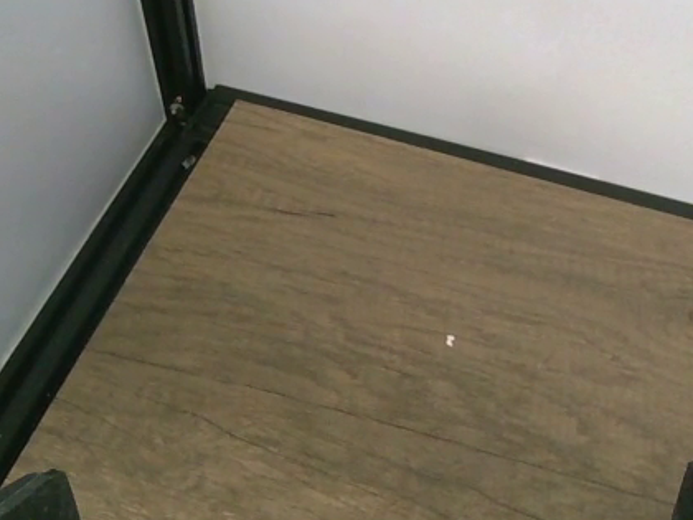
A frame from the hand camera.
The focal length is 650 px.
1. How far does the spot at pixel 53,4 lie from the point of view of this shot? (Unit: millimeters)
That's 403 millimeters.
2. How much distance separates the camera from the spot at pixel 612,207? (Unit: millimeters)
492 millimeters from the camera.
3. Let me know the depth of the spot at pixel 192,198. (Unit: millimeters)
Somewhere near 473 millimeters.
